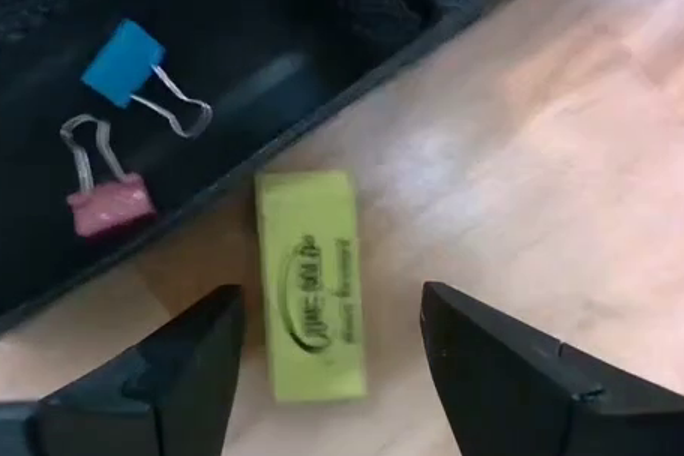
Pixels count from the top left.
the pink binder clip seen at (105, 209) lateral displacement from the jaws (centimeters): left: 4.9
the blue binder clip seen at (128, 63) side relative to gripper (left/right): left
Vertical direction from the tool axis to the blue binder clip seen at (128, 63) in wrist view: up
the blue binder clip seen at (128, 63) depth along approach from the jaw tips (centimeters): 0.8
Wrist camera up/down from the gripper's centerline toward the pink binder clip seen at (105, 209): up
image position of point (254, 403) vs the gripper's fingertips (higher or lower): lower
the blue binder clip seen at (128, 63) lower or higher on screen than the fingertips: higher
